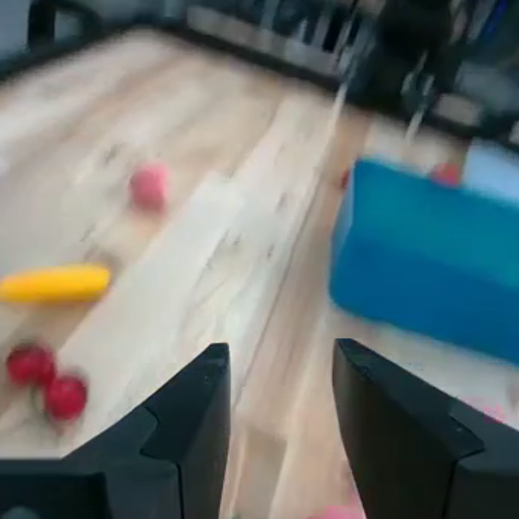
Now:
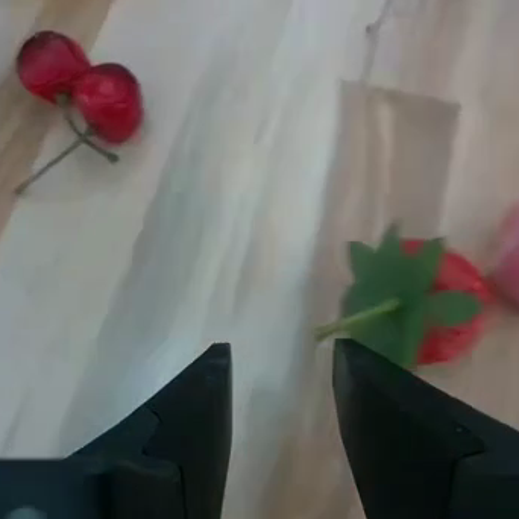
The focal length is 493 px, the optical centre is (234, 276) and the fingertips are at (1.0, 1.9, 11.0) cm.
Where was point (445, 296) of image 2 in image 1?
out of view
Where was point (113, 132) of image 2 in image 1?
[64, 413]
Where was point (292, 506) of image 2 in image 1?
out of view
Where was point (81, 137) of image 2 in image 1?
[38, 413]
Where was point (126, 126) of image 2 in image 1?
[74, 410]
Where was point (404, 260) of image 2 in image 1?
out of view
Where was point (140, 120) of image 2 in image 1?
[84, 410]
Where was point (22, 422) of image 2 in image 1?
out of view
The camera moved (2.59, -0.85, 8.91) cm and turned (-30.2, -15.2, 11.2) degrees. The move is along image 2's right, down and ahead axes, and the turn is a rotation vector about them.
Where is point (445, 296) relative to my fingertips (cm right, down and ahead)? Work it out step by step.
Match in image 1: out of view, so can't triangulate
Depth ≈ 11.9 cm
Right of the camera = (x − centre x) × depth ÷ focal length = (445 − 234) × 11.9 ÷ 493 = 5.1 cm
Down from the camera = (y − centre y) × depth ÷ focal length = (296 − 276) × 11.9 ÷ 493 = 0.5 cm
From the fingertips = (right, down, depth) − fingertips = (5.1, 0.5, 11.9) − (1.0, 1.9, 11.0) = (4.1, -1.4, 0.9) cm
Is that point where the fingertips would close? maybe
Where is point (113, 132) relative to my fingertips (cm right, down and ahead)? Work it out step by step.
Match in image 1: (64, 413)
Lens distortion: small
Without the rotation = (64, 413) rotated by (30.2, 15.2, -11.2) degrees = (207, 163)
Shift in x = 207 − 113 = 94 px
Pixels from centre = 207 − 234 = -27 px
Depth = (focal length × move right − pixels from centre × move ahead) ÷ shift = (493 × 2.59 − (-27) × 8.91) ÷ 94 = (1276.87 − (-240.57)) ÷ 94 = 1517.44 ÷ 94 = 16.1 cm
Right of the camera = (x − centre x) × depth ÷ focal length = (113 − 234) × 16.1 ÷ 493 = -4.0 cm
Down from the camera = (y − centre y) × depth ÷ focal length = (132 − 276) × 16.1 ÷ 493 = -4.7 cm
From the fingertips = (right, down, depth) − fingertips = (-4.0, -4.7, 16.1) − (1.0, 1.9, 11.0) = (-5.0, -6.6, 5.1) cm
Is that point where the fingertips would close? no
